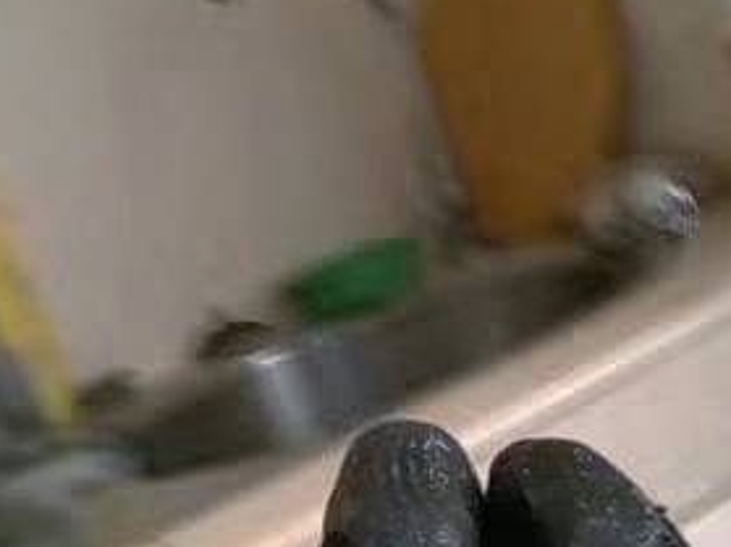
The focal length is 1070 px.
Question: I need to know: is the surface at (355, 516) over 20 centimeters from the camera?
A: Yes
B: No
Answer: B

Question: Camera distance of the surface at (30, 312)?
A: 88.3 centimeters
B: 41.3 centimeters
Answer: A

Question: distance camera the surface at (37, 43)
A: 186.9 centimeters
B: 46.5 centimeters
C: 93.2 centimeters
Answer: C

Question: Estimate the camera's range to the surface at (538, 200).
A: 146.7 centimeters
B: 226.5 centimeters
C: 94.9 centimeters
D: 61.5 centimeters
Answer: C

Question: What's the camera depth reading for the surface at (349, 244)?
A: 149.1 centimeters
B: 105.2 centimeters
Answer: B

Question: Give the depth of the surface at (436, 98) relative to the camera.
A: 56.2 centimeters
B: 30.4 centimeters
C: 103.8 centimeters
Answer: C

